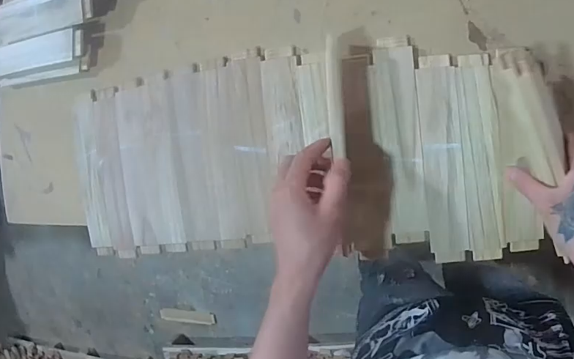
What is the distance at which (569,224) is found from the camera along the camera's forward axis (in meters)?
0.362

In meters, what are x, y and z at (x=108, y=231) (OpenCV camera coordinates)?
(-0.274, 0.075, 0.640)

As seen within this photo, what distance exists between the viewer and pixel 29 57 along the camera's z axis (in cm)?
62.7

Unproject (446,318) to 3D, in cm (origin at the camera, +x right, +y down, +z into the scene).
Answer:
(18.6, 16.9, 49.8)

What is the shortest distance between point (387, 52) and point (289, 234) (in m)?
0.233

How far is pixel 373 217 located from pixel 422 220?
57 mm

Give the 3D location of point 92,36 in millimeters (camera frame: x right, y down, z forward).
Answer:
(-306, -209, 615)

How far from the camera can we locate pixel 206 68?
0.566 metres

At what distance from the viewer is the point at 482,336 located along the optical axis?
44.8 cm

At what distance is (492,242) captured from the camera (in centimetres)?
48.3

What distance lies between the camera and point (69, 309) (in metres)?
1.794

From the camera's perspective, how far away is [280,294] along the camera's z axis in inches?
17.01

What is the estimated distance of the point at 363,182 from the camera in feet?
1.716

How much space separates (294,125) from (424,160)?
0.159 metres

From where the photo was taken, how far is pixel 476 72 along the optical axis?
1.538 ft
